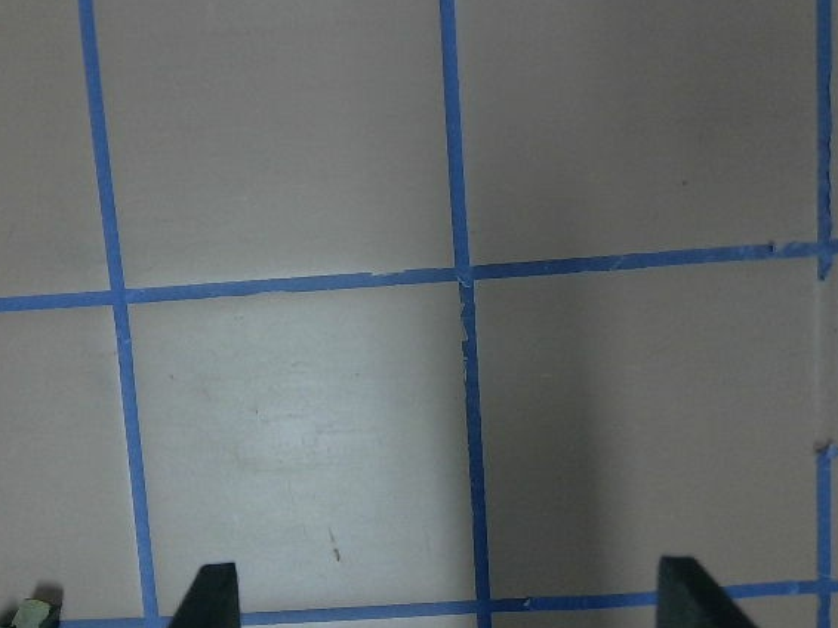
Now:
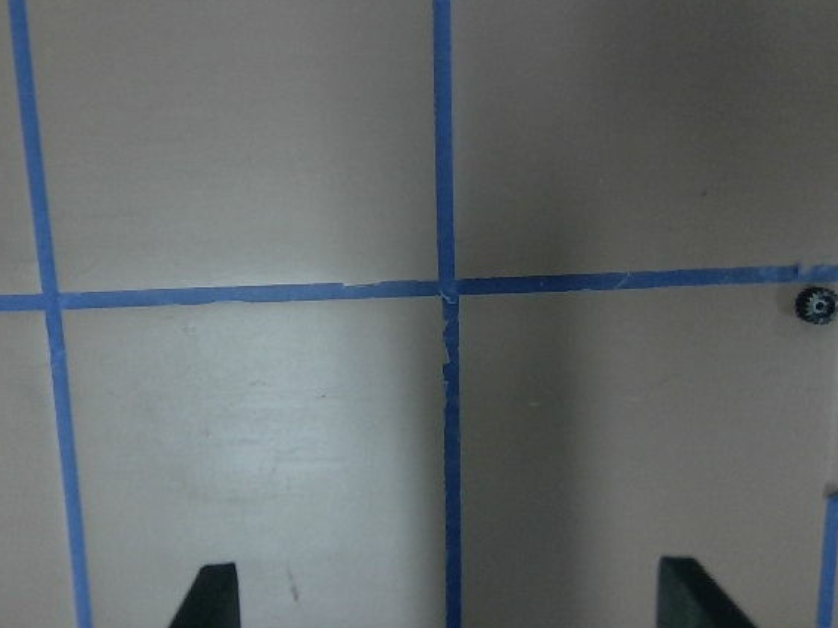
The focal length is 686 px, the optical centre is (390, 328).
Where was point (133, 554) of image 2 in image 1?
[191, 522]
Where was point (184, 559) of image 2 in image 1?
[237, 524]
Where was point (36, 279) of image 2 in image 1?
[105, 277]
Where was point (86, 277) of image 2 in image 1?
[149, 275]
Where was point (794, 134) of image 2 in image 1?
[762, 127]
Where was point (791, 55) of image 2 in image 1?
[755, 60]
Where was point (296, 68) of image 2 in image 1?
[327, 89]
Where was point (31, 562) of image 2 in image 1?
[101, 532]
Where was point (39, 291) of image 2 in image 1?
[108, 288]
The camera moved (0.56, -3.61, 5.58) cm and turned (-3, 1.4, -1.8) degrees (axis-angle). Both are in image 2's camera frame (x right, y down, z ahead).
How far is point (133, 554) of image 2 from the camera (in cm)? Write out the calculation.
Match in image 1: (191, 522)
Lens distortion: small
Corrected for the turn = (191, 522) rotated by (3, -1.4, 1.8) degrees = (170, 479)
Disparity in y = 479 - 554 = -75 px
Pixels from centre = 479 - 328 = 151 px
Depth = (focal length * move down - pixels from centre * move ahead) / disparity = (686 * (-3.61) - 151 * 5.58) / (-75) = (-2476.46 - 842.58) / (-75) = -3319.04 / (-75) = 44.3 cm
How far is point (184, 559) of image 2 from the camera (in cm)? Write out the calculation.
Match in image 1: (237, 524)
Lens distortion: small
Corrected for the turn = (237, 524) rotated by (3, -1.4, 1.8) degrees = (216, 482)
Disparity in y = 482 - 559 = -77 px
Pixels from centre = 482 - 328 = 154 px
Depth = (focal length * move down - pixels from centre * move ahead) / disparity = (686 * (-3.61) - 154 * 5.58) / (-77) = (-2476.46 - 859.32) / (-77) = -3335.78 / (-77) = 43.3 cm
